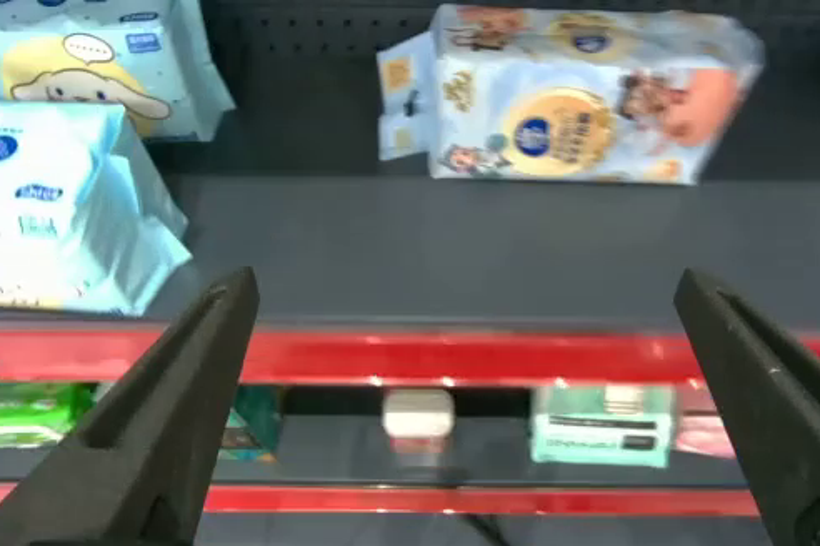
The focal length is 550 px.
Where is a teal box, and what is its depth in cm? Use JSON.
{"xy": [602, 425], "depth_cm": 70.8}
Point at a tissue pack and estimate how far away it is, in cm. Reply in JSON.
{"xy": [535, 94], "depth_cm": 36.1}
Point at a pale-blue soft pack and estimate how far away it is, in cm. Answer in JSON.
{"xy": [42, 222], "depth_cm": 29.4}
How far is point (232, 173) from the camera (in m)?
0.440
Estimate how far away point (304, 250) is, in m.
0.393
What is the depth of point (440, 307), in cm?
36.2
